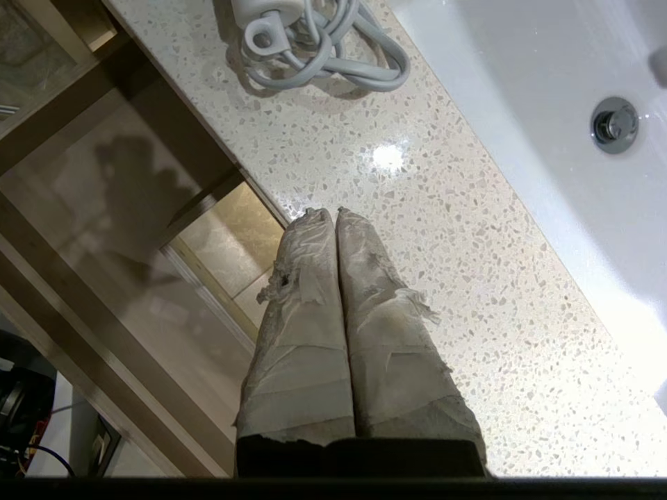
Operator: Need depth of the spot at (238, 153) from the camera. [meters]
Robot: 0.26 m
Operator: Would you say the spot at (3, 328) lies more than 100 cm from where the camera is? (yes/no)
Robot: no
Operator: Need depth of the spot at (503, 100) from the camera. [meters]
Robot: 0.49 m
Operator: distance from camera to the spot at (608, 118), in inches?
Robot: 21 in
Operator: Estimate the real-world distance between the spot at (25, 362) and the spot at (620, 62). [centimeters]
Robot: 99 cm
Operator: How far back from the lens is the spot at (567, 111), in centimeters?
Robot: 51 cm
